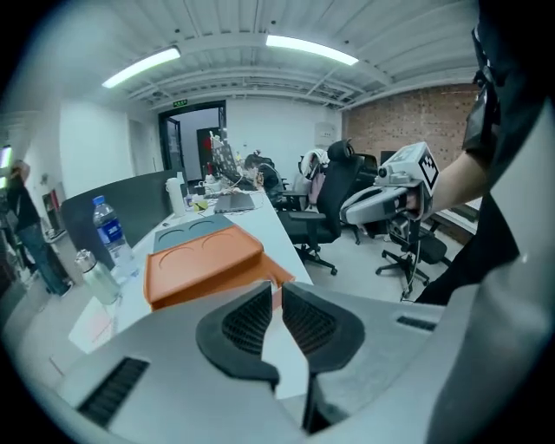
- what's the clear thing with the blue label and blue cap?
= a plastic water bottle
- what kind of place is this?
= an office or workspace
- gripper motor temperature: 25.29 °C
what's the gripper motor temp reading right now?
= the gripper motor is at 25.29 °C.
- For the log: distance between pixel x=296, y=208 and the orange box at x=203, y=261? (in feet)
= 4.2
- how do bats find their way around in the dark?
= many bats use echolocation, making sounds and listening for the echoes.
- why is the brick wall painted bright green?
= it's not green, it's reddish brown
